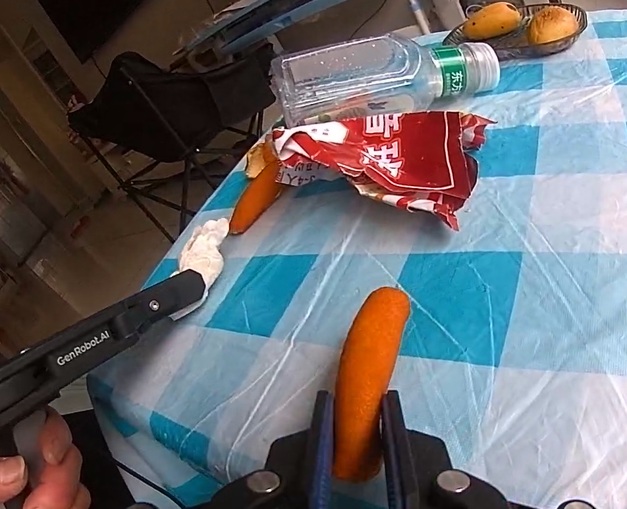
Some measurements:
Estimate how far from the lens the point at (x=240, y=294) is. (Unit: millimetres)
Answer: 256 mm
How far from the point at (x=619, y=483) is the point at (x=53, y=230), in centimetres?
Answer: 490.8 cm
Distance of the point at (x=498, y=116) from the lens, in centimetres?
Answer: 25.7 cm
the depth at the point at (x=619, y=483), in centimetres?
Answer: 8.1 cm
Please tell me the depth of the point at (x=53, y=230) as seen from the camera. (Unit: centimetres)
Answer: 390.9 cm
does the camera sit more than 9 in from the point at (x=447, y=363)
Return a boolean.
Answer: False
